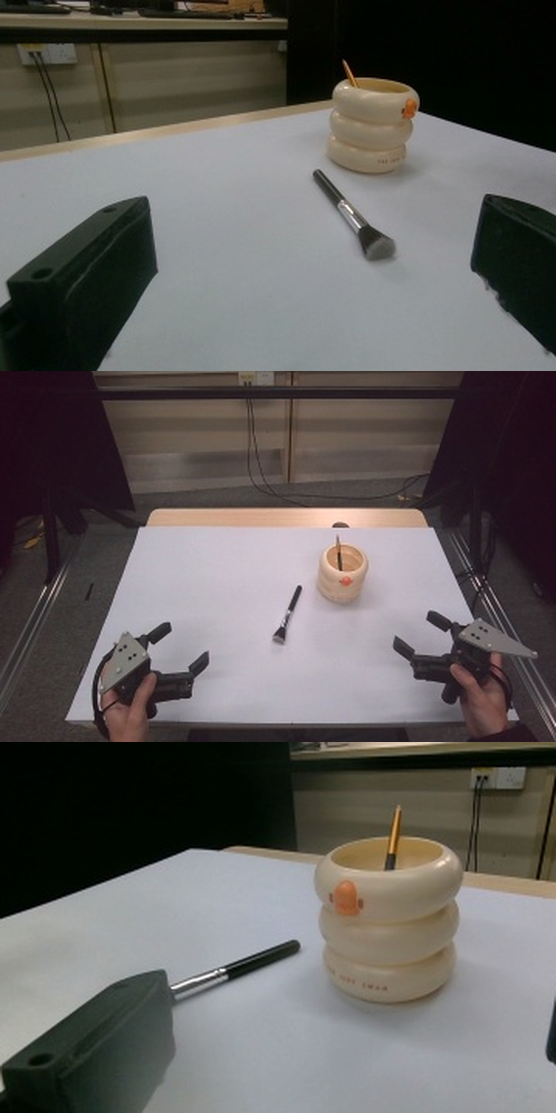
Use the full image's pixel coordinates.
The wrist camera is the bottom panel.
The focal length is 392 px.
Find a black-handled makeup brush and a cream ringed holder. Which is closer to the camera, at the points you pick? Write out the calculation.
Black-handled makeup brush: pixel (235, 967), depth ≈ 33.3 cm
Cream ringed holder: pixel (389, 919), depth ≈ 24.5 cm
Compare the depths: 24.5 < 33.3
Closer: cream ringed holder
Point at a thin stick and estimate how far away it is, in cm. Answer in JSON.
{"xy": [393, 836], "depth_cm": 30.0}
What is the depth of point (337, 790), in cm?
167.0
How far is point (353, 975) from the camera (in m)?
0.279
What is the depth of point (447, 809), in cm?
145.7
